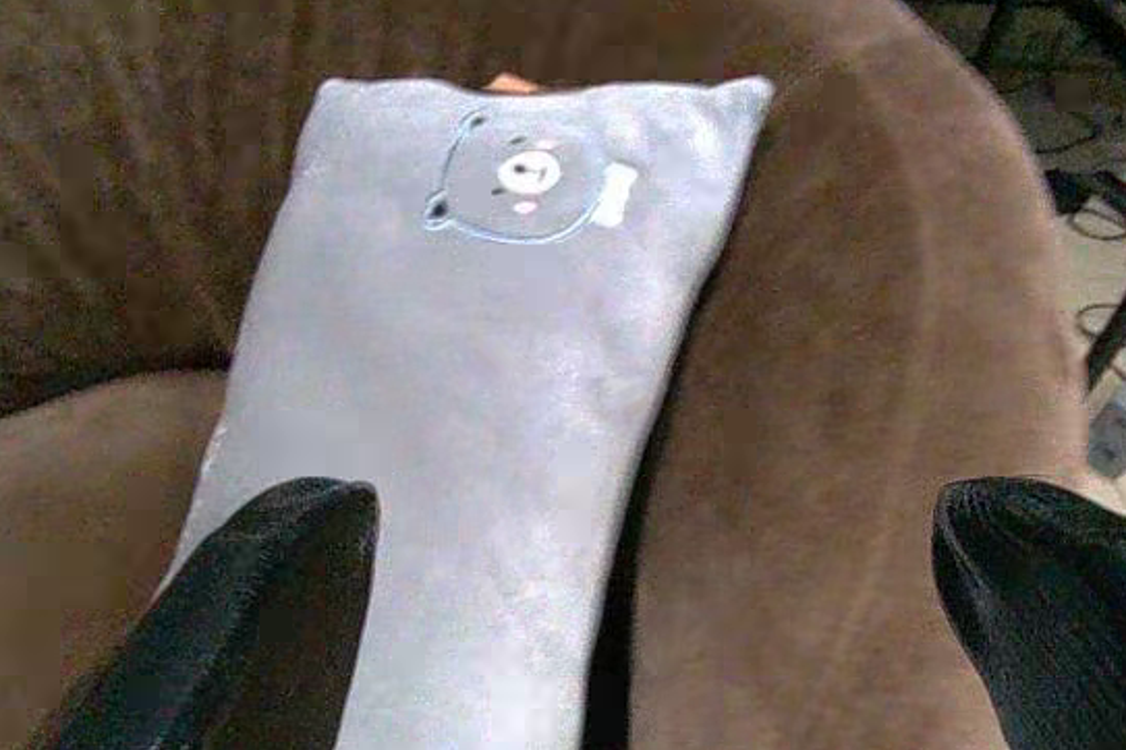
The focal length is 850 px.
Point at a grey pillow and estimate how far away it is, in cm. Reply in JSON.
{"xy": [488, 262], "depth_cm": 40.1}
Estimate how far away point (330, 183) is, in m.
0.44
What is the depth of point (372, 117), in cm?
44.4
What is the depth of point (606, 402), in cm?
40.6
